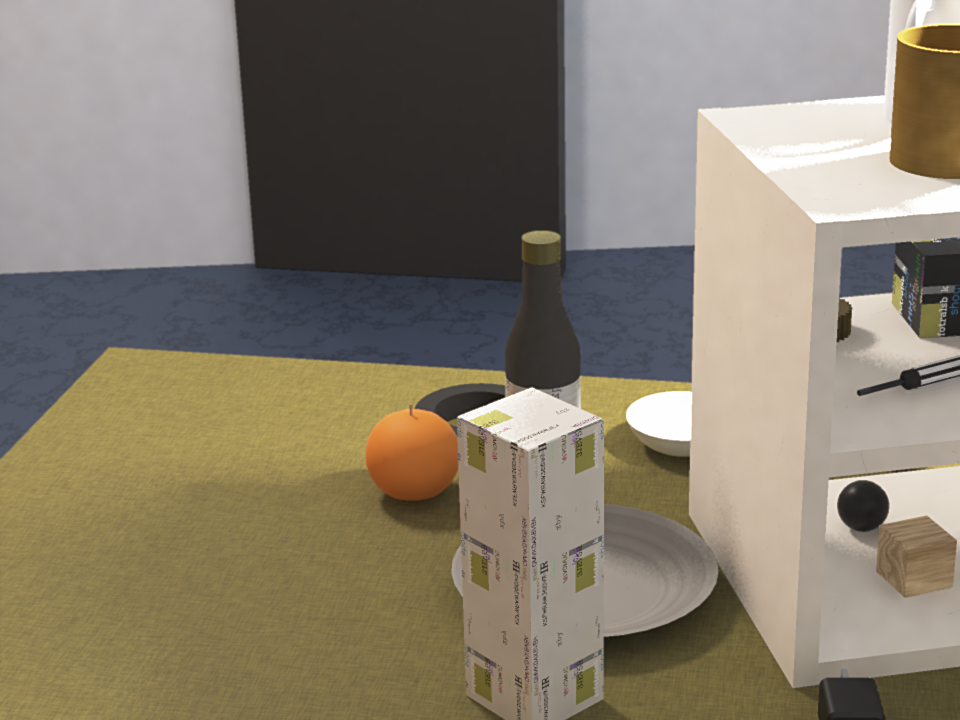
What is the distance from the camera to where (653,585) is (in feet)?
4.605

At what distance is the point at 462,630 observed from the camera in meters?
1.360

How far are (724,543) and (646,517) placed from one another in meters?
0.077

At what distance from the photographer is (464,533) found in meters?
1.229

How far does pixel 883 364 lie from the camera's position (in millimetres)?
1341

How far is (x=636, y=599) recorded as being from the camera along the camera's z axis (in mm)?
1386

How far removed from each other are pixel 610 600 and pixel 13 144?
351.7 centimetres

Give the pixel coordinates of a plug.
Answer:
(849,699)

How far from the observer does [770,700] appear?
1.269m

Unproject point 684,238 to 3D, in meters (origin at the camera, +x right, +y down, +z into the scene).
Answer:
(0.524, -0.311, 4.786)

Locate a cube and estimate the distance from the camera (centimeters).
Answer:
[916, 556], 134.1 centimeters

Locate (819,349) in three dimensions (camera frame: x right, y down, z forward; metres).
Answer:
(0.215, -0.007, 1.181)

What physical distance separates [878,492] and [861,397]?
0.160 metres

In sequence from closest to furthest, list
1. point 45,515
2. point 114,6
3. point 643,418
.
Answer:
point 45,515, point 643,418, point 114,6

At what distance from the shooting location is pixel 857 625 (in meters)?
1.320

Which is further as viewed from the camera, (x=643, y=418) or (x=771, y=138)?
(x=643, y=418)

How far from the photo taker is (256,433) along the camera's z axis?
65.76 inches

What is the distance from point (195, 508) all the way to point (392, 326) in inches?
110.73

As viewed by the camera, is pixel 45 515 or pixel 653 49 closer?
pixel 45 515
